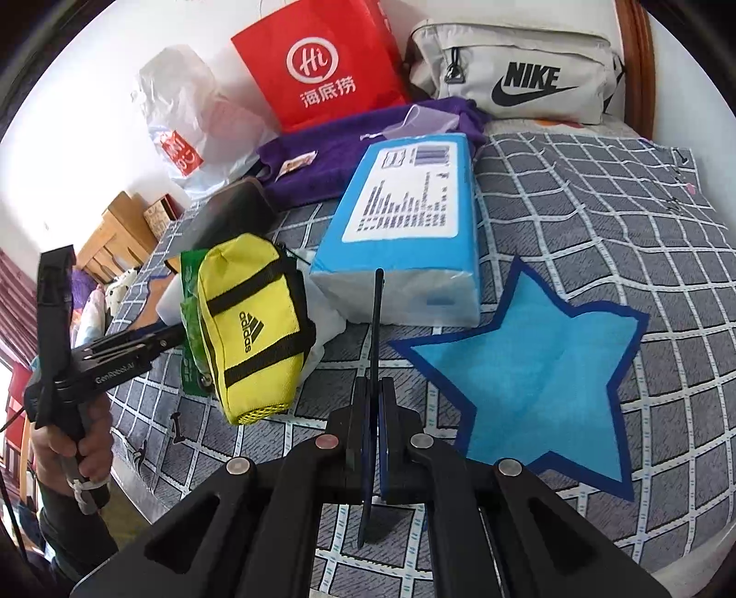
Operator: Where along the depth axis is point (382, 358), counting from the camera?
Robot: 0.168 m from the camera.
Operator: Determine whether point (302, 455) or point (321, 355) is closer to the camera.
Robot: Point (302, 455) is closest.
Operator: Which one is farther, camera-wise: point (601, 307) or point (521, 170)?
Robot: Point (521, 170) is the farther one.
Operator: Find the distance between point (341, 221) and point (302, 455).
Robot: Best guess: 0.137 m.
Operator: For this image, is point (341, 221) less than 0.26 m away from the camera? Yes or no?
Robot: Yes.
Operator: Please report the distance between the lens and point (415, 300).
Robot: Roughly 0.152 m from the viewpoint.
